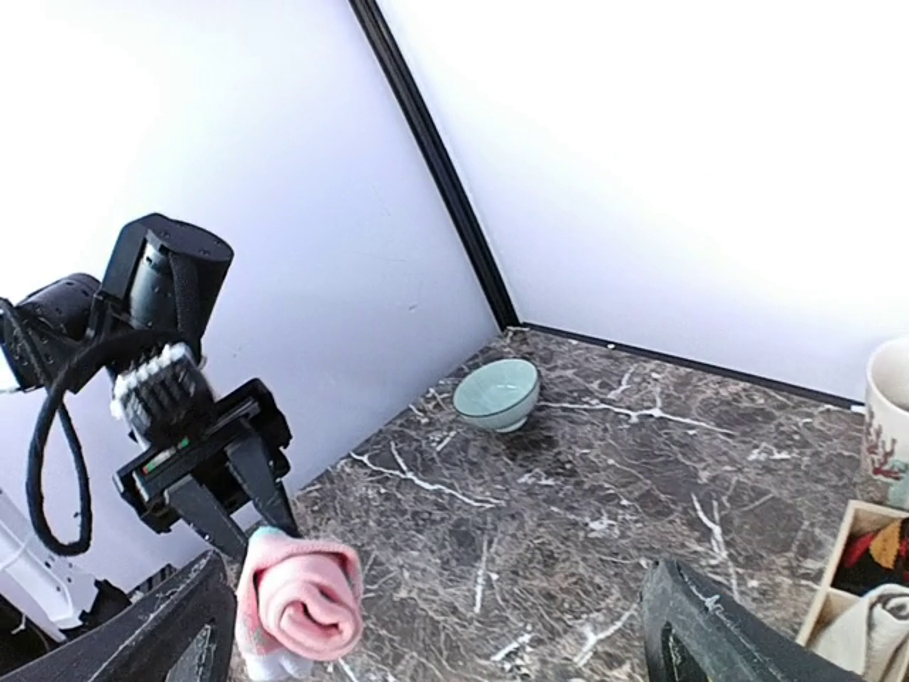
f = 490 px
Input: Would it be wrong to say the pink sock located at (301, 618) is in the left half of the picture?
Output: No.
Input: If a curtain were drawn across the photo starting from the left edge, would the pink sock located at (301, 618) be hidden before the centre is?
Output: Yes.
